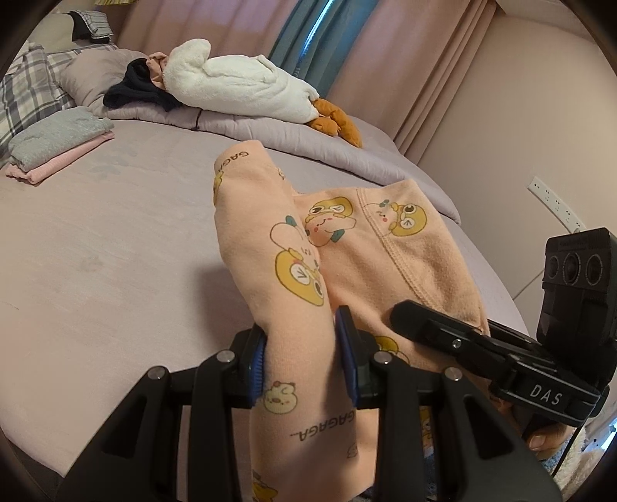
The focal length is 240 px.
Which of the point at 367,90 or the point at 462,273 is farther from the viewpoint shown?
the point at 367,90

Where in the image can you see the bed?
(96, 247)

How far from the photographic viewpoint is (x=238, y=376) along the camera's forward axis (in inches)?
2.76

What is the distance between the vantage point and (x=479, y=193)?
1.154 m

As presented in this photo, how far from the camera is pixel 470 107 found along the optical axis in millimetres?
1162

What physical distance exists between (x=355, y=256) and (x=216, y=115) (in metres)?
0.656

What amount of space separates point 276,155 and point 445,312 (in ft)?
2.003

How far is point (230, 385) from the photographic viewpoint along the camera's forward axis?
6.6 cm

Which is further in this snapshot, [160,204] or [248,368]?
[160,204]

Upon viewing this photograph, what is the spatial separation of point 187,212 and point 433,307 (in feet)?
1.092

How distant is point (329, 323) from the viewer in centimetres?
10.1

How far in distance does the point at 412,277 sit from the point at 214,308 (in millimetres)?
194

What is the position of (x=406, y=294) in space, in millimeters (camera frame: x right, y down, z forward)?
(51, 22, 118)

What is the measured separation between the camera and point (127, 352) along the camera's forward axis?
0.498 ft

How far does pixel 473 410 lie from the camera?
0.158ft

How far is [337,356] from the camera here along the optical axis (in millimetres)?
94

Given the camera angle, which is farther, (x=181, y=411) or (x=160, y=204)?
(x=160, y=204)

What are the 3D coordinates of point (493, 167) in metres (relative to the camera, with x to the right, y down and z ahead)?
(1.113, -0.525, 1.058)
